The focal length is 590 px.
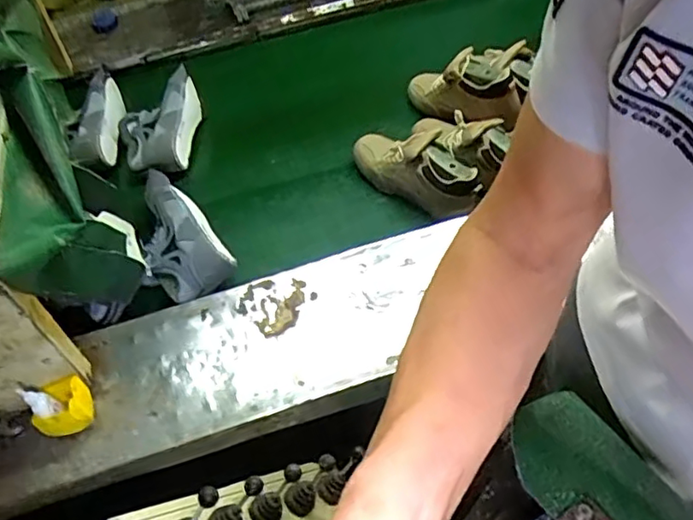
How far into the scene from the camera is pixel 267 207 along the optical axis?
1.111 metres

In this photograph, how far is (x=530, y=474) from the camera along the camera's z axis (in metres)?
0.423

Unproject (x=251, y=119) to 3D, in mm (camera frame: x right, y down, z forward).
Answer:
(-226, -334, 1408)

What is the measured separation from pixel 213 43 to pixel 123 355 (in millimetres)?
854

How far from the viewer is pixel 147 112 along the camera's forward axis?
1.192 meters

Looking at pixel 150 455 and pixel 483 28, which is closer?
pixel 150 455

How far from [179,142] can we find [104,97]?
22.8 cm

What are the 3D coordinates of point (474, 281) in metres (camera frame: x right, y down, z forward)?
(0.085, 0.014, 0.395)

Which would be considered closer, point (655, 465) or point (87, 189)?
point (655, 465)

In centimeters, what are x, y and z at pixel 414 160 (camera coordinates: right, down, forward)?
(11.7, -17.1, 102.1)

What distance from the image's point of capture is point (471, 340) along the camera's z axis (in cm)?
38.8

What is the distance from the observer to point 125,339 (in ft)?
2.899

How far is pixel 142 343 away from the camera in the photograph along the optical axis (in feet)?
2.881

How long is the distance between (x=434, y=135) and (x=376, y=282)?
0.940 ft

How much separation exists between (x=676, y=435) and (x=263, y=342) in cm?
55.7

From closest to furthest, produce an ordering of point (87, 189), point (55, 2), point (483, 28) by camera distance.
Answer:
point (87, 189), point (483, 28), point (55, 2)

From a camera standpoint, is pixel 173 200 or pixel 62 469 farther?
pixel 173 200

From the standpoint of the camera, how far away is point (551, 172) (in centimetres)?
36.0

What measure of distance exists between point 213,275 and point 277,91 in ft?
2.212

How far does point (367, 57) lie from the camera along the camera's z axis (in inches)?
57.04

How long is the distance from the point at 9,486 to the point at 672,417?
771mm

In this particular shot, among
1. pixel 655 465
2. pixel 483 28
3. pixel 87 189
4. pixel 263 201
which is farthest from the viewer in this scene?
pixel 483 28

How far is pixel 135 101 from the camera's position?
4.500 ft
